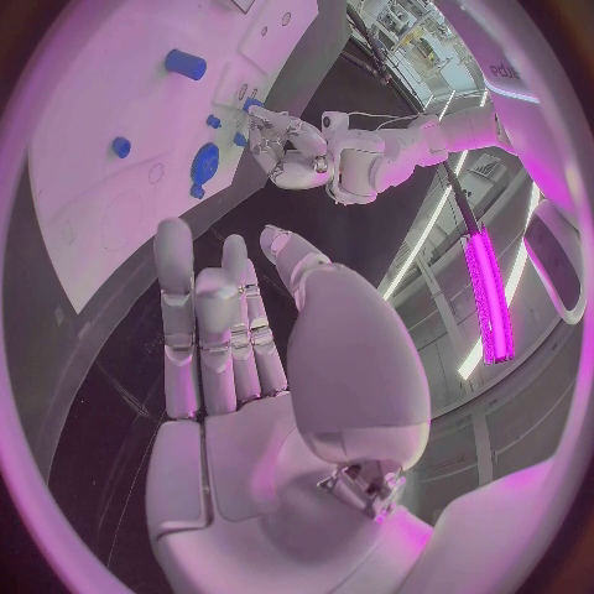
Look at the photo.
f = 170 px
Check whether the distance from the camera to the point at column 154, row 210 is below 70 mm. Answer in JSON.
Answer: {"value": false}
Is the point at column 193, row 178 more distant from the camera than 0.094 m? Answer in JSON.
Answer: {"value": true}
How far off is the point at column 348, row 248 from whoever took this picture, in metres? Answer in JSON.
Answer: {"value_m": 1.147}
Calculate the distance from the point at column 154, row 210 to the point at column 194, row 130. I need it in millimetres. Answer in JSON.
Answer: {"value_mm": 105}
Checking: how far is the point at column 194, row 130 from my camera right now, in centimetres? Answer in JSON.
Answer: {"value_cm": 15.9}
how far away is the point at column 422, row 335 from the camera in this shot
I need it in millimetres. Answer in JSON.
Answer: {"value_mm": 2248}
